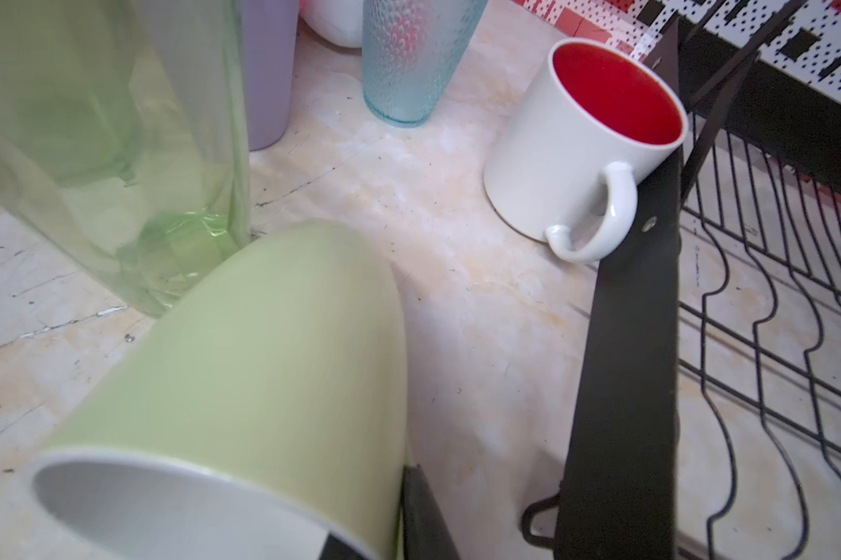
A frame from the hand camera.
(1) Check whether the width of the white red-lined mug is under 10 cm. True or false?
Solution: true
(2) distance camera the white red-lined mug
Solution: around 21.7 cm
